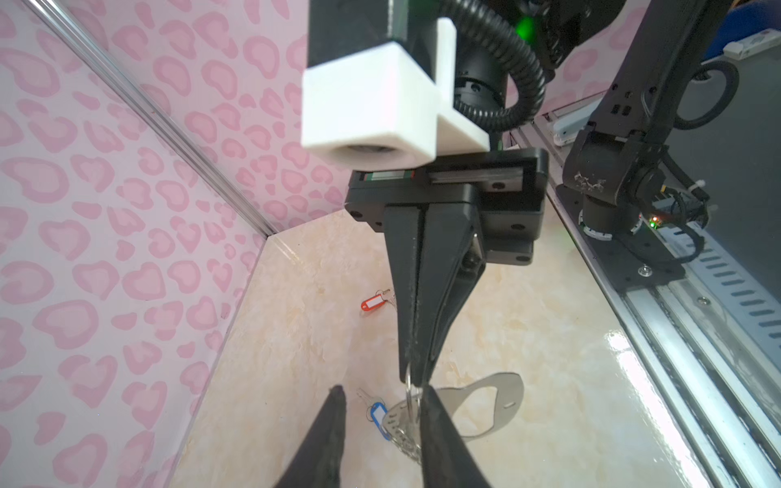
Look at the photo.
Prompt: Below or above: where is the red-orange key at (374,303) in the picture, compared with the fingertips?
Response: The red-orange key at (374,303) appears above the fingertips in the picture.

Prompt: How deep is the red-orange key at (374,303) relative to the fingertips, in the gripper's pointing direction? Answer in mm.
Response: 332mm more.

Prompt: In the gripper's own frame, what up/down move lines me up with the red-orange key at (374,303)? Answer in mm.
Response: It's 221mm down.

